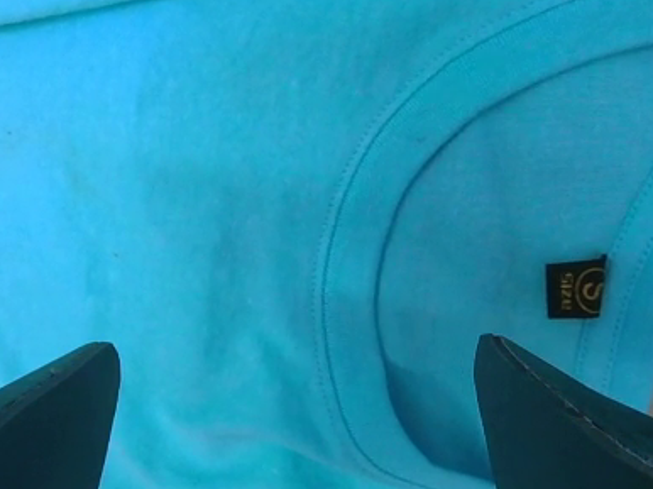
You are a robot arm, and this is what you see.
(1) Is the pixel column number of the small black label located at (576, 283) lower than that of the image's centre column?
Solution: No
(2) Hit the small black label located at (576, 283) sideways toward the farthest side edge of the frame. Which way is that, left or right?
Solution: Left
